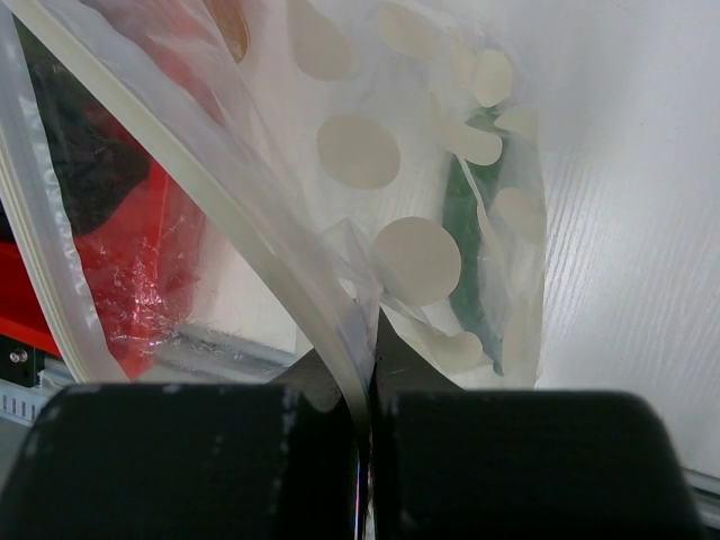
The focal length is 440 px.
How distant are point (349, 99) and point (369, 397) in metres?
0.273

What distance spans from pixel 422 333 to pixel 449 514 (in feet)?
0.989

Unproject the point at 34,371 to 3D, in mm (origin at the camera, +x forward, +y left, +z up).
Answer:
(411, 307, -100)

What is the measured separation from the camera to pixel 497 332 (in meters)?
0.323

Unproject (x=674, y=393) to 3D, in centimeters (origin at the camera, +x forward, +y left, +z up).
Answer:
(30.6, -22.5, -9.1)

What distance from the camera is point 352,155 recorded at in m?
0.325

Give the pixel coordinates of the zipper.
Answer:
[170, 147]

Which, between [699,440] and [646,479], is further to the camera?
[699,440]

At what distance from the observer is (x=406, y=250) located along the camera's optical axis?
1.061 ft

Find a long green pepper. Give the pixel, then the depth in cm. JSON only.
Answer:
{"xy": [461, 225], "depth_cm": 31.7}

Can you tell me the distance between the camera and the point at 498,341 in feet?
1.064

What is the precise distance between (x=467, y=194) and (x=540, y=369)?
14.1 centimetres

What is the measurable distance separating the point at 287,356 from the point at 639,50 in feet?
1.081

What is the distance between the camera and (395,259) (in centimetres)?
32.5

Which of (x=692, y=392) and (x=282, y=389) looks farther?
(x=692, y=392)

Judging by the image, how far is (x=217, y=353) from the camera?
14.79 inches

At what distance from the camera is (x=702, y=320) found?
293 millimetres

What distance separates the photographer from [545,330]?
31.6 centimetres
